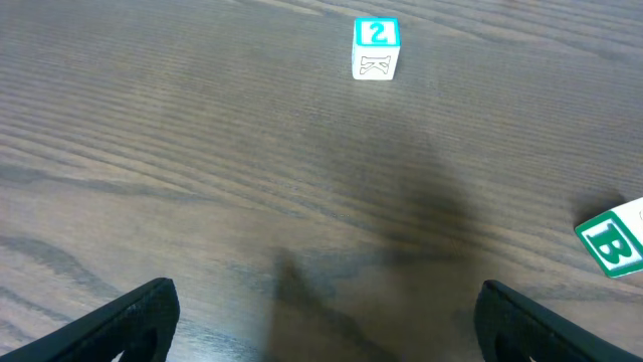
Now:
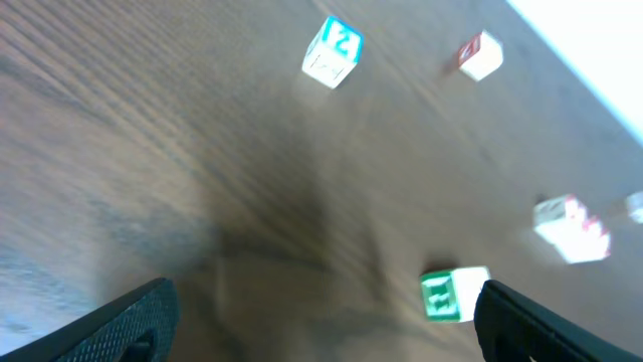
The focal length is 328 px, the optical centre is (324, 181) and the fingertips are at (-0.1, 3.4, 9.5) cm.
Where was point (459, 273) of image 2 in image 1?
[620, 210]
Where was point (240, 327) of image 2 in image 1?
[388, 338]
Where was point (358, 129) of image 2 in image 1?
[433, 104]
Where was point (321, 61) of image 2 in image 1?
[367, 61]
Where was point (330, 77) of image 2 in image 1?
[382, 71]
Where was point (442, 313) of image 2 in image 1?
[625, 262]
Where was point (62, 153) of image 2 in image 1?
[198, 237]
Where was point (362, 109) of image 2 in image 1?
[429, 83]
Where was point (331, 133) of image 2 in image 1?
[406, 121]
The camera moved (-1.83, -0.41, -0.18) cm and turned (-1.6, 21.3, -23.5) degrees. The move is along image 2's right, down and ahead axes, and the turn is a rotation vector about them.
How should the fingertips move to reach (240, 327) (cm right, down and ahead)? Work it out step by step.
In image 1: (388, 338)
Lens distortion: small
With the camera's turn undone = (388, 338) rotated by (1.6, -21.3, 23.5) degrees = (200, 319)
Disparity in x = 200 − 240 = -40 px
Pixels from centre = 200 − 324 = -124 px
Depth = (focal length × move right − pixels from centre × move ahead) ÷ disparity = (328 × (-1.83) − (-124) × (-0.18)) ÷ (-40) = (-600.24 − 22.32) ÷ (-40) = -622.56 ÷ (-40) = 15.6 cm
Right of the camera = (x − centre x) × depth ÷ focal length = (240 − 324) × 15.6 ÷ 328 = -4.0 cm
Down from the camera = (y − centre y) × depth ÷ focal length = (327 − 181) × 15.6 ÷ 328 = 6.9 cm
From the fingertips = (right, down, depth) − fingertips = (-4.0, 6.9, 15.6) − (-0.1, 3.4, 9.5) = (-3.9, 3.5, 6.1) cm
Is that point where the fingertips would close? no
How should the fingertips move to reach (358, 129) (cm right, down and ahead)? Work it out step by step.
In image 1: (433, 104)
Lens distortion: small
With the camera's turn undone = (433, 104) rotated by (1.6, -21.3, 23.5) degrees = (333, 123)
Disparity in x = 333 − 358 = -25 px
Pixels from centre = 333 − 324 = 9 px
Depth = (focal length × move right − pixels from centre × move ahead) ÷ disparity = (328 × (-1.83) − 9 × (-0.18)) ÷ (-25) = (-600.24 − (-1.62)) ÷ (-25) = -598.62 ÷ (-25) = 23.9 cm
Right of the camera = (x − centre x) × depth ÷ focal length = (358 − 324) × 23.9 ÷ 328 = 2.5 cm
Down from the camera = (y − centre y) × depth ÷ focal length = (129 − 181) × 23.9 ÷ 328 = -3.8 cm
From the fingertips = (right, down, depth) − fingertips = (2.5, -3.8, 23.9) − (-0.1, 3.4, 9.5) = (2.6, -7.2, 14.4) cm
Is that point where the fingertips would close? no
